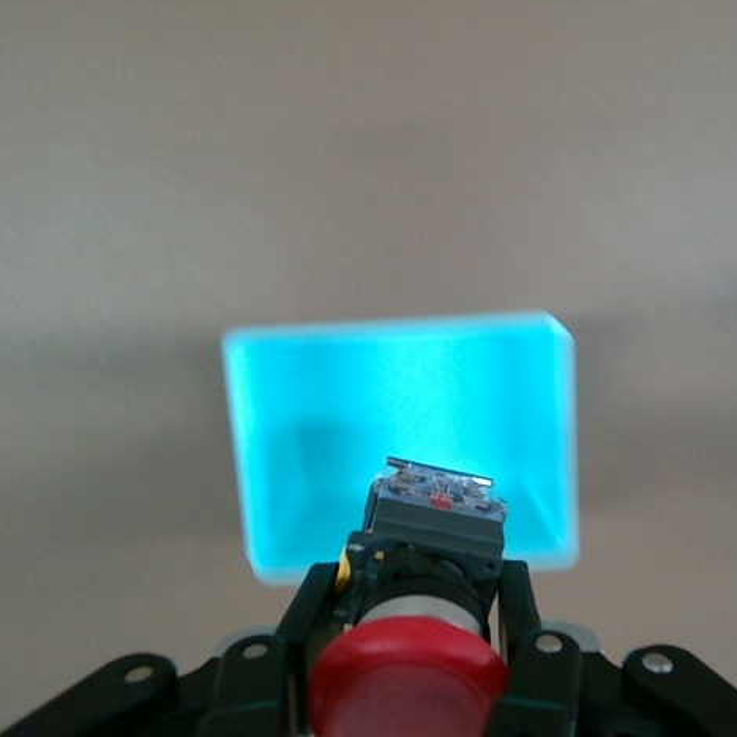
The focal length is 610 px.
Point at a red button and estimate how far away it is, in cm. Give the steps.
Location: (406, 674)
Edges: (311, 677), (505, 677)
Apparent size = 505 - 311 = 194 px
Actual size ~ 3.4 cm
Depth = focal length * actual size / apparent size = 610 * 3.4 / 194 = 10.7 cm
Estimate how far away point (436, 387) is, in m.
0.330
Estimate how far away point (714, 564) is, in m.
0.348
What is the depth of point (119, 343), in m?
0.322
